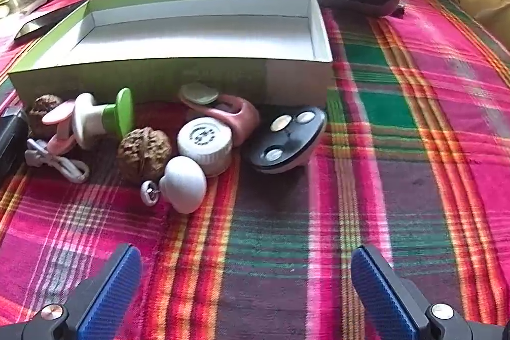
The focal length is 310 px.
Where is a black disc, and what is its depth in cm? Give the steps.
Pixel: (287, 140)
Edges: (257, 170), (323, 110)
Apparent size = sqrt((323 - 257)^2 + (170 - 110)^2) = 89 px
Physical size ≈ 4.5 cm
Depth = focal length * physical size / apparent size = 310 * 4.5 / 89 = 15.7 cm
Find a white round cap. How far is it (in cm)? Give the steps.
Pixel: (204, 145)
Edges: (184, 125), (231, 161)
Apparent size = sqrt((231 - 184)^2 + (161 - 125)^2) = 59 px
Physical size ≈ 3.0 cm
Depth = focal length * physical size / apparent size = 310 * 3.0 / 59 = 15.8 cm
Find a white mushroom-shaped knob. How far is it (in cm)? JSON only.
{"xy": [185, 183], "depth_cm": 13.2}
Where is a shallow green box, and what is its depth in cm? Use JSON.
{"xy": [195, 38], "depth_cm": 25.8}
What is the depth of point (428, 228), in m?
0.13
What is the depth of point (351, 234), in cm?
13.5
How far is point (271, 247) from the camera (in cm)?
13.4
